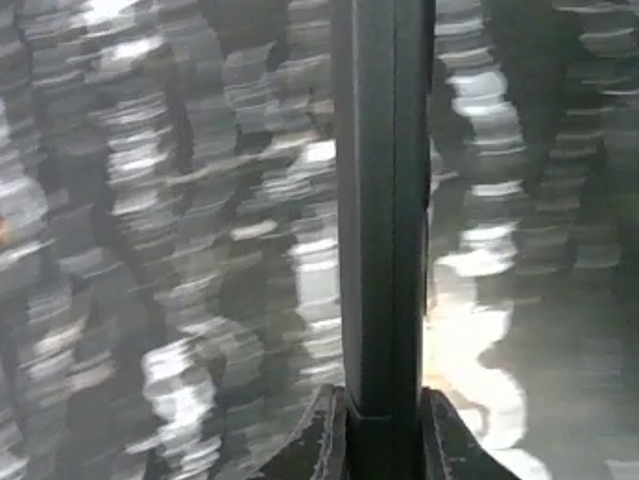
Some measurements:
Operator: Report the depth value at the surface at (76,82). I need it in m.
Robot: 0.421 meters, roughly.
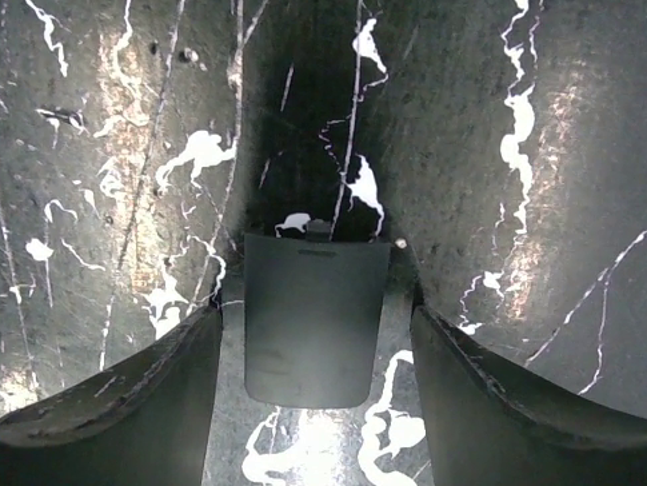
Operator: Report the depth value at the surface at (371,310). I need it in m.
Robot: 0.144 meters, roughly.
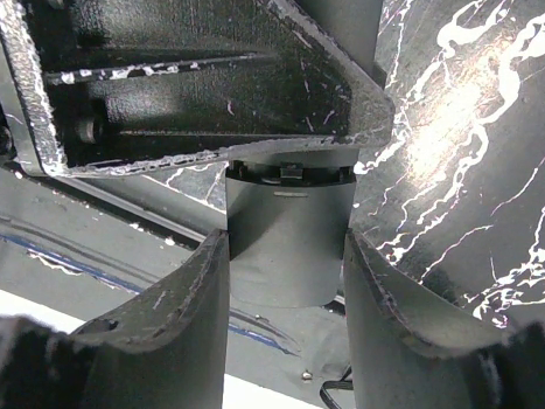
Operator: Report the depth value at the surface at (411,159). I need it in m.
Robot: 0.295 meters, roughly.
